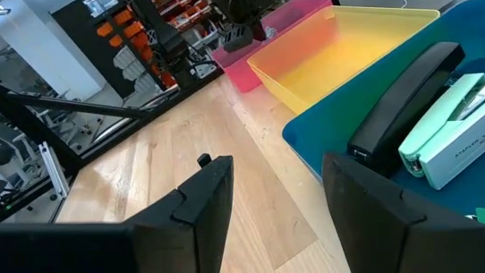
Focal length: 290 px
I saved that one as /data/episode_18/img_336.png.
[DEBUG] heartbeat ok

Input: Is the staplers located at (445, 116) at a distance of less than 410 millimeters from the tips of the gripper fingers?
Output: Yep.
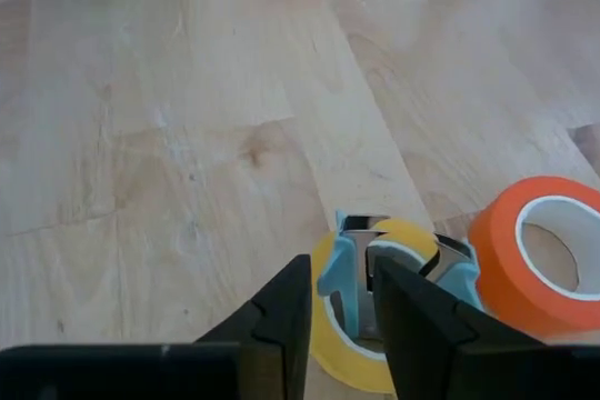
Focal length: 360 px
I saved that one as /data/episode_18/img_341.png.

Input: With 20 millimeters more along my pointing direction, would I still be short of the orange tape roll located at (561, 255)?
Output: Yep.
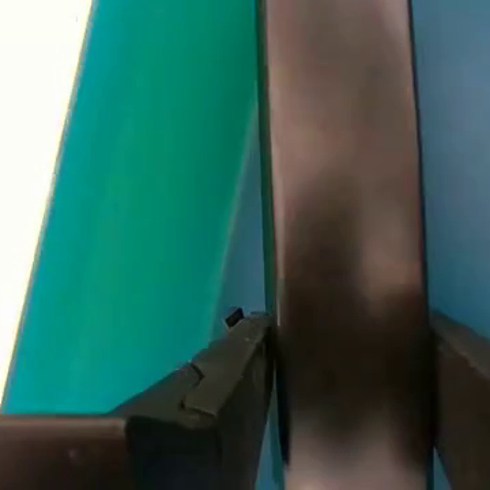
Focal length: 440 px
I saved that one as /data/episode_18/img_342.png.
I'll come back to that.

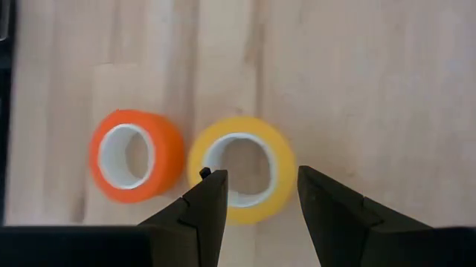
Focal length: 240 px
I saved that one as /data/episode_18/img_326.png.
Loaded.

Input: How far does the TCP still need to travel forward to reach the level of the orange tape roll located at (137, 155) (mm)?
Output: 69 millimeters.
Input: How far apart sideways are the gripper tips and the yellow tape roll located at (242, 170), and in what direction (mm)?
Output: Left 8 millimeters.
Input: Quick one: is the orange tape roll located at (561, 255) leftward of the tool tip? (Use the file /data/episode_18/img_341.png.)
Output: Nope.
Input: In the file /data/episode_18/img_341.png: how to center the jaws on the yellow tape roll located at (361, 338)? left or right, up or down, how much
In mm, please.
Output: Right 9 millimeters; down 30 millimeters.
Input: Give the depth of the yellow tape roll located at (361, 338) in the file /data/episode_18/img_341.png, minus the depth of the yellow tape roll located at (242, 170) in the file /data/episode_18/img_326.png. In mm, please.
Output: -38 millimeters.
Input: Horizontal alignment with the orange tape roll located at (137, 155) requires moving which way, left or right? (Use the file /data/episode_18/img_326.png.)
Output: Left.
